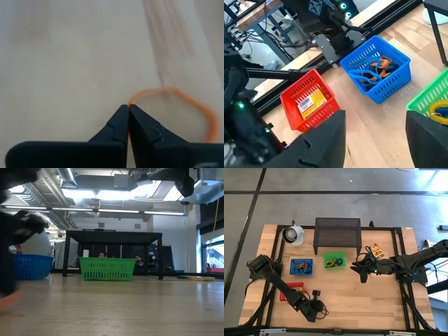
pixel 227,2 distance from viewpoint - 210.9 centimetres
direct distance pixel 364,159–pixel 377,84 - 13.9 centimetres
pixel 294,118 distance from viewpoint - 52.6 centimetres
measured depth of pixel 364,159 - 39.4 centimetres
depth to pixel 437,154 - 7.3 centimetres
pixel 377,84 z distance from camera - 42.0 centimetres
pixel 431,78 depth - 43.0 centimetres
